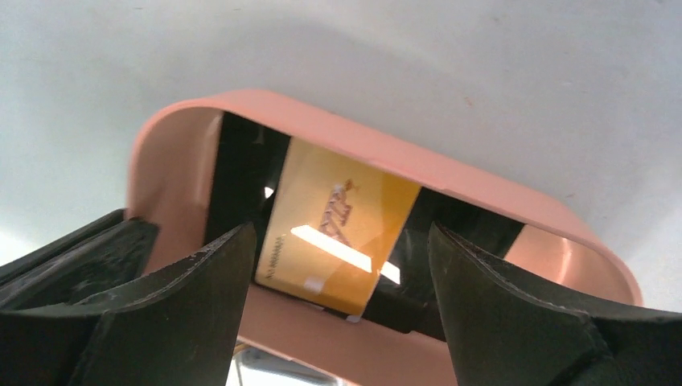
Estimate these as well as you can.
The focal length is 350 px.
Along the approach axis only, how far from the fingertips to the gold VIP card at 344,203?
Approximately 0.3in.
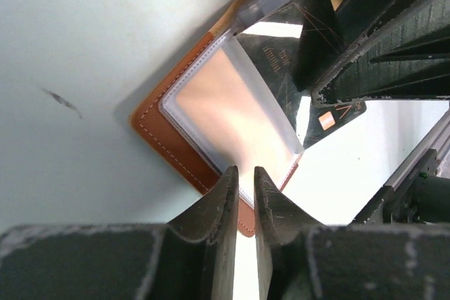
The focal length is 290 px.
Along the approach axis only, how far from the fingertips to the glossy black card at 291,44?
Approximately 2.0in.
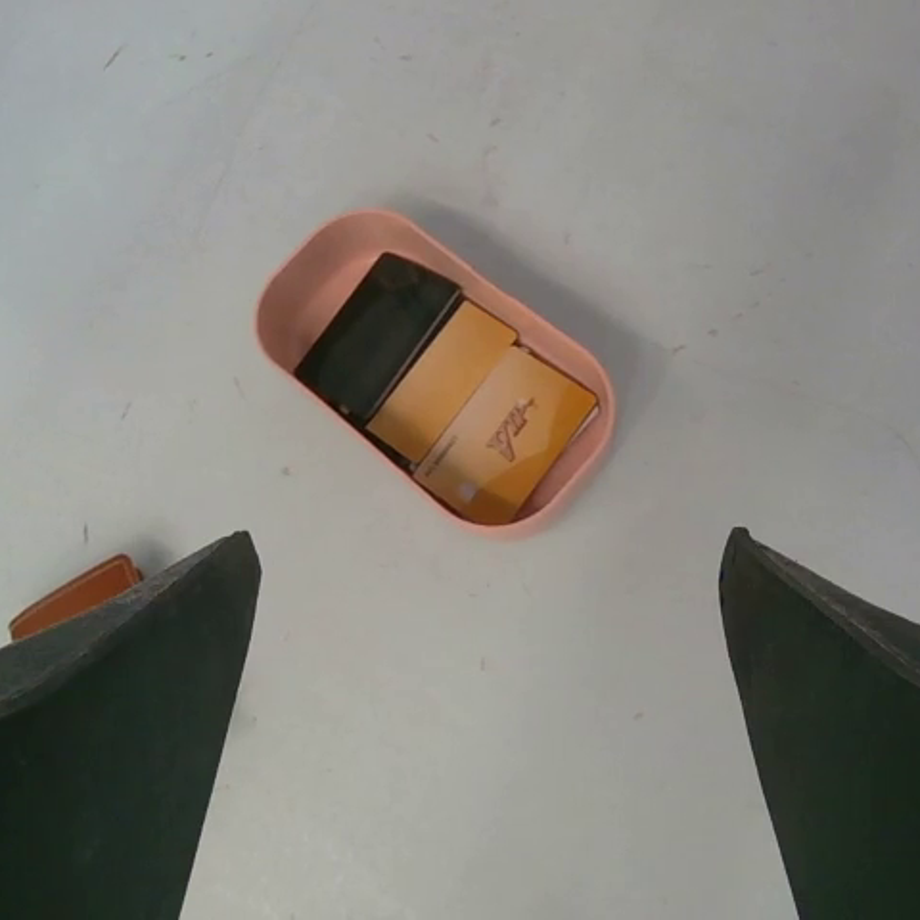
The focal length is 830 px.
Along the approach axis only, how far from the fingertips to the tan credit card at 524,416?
Approximately 7.7in.
